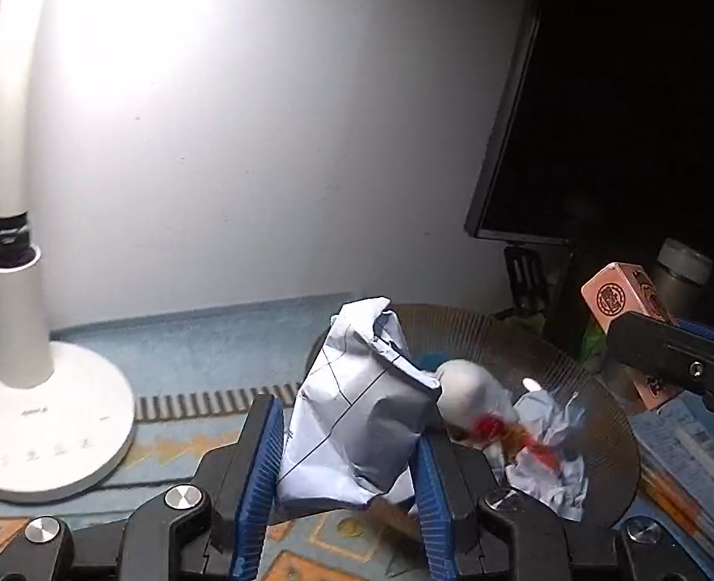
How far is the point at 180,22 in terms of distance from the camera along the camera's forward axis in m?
0.296

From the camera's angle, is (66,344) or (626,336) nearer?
(626,336)

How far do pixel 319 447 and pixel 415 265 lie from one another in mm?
428

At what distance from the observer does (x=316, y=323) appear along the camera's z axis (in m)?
0.477

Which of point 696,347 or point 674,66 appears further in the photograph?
point 674,66

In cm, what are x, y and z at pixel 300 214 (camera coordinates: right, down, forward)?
(-5.1, -6.9, 42.7)

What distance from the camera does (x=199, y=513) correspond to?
7.4 centimetres

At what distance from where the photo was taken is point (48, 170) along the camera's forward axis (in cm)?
30.1

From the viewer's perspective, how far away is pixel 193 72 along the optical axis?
12.65 inches

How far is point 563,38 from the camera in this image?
324mm

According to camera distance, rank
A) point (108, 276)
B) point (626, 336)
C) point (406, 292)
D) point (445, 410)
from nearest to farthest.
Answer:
1. point (626, 336)
2. point (445, 410)
3. point (108, 276)
4. point (406, 292)

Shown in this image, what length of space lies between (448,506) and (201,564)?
43 millimetres

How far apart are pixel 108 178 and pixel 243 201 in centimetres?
11.8

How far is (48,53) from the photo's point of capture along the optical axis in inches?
10.17

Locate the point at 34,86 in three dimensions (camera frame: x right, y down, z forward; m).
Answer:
(-0.233, -0.148, 0.265)

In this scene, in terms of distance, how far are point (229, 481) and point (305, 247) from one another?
0.373m

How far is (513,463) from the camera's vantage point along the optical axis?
0.887 ft
